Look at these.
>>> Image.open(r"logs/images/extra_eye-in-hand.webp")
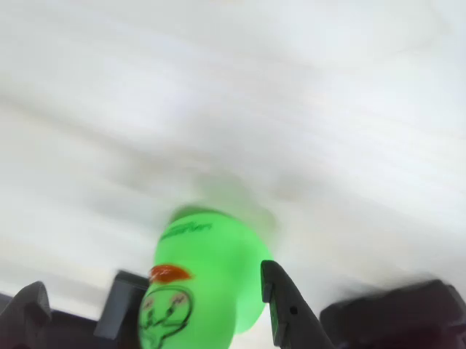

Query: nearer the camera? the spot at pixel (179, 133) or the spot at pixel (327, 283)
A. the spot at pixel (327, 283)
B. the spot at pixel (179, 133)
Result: B. the spot at pixel (179, 133)
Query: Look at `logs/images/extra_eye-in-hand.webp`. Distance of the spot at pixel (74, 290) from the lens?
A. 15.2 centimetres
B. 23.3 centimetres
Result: A. 15.2 centimetres
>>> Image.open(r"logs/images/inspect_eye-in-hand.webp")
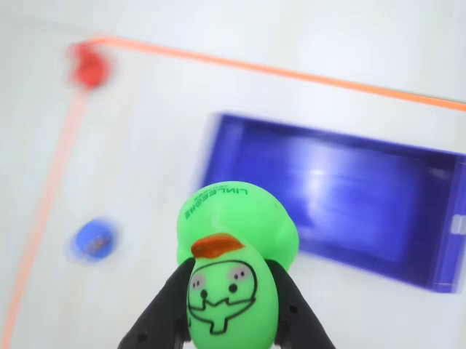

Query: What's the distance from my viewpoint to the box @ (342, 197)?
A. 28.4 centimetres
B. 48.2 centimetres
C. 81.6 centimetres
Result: A. 28.4 centimetres
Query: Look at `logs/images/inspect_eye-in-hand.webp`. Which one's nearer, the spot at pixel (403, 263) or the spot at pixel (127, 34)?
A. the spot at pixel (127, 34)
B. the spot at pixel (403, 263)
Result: B. the spot at pixel (403, 263)
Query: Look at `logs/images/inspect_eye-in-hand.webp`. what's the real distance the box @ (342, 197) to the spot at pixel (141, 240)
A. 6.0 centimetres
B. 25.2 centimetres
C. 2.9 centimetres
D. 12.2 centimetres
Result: B. 25.2 centimetres
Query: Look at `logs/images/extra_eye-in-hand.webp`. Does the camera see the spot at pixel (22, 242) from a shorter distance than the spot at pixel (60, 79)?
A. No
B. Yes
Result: A. No
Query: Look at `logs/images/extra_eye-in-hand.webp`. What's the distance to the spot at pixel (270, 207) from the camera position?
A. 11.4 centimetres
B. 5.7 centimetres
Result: A. 11.4 centimetres
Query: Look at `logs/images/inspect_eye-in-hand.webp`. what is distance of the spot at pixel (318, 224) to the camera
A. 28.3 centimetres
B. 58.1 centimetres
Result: A. 28.3 centimetres
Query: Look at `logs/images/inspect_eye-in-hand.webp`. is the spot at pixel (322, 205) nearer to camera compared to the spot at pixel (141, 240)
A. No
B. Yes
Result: B. Yes
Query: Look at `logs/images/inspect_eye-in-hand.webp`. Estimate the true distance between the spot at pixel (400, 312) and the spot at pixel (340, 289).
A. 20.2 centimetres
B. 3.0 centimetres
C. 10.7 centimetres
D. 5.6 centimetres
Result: D. 5.6 centimetres
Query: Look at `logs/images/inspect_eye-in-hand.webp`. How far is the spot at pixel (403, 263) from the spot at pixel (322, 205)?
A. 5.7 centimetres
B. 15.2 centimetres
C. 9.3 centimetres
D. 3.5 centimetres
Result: C. 9.3 centimetres
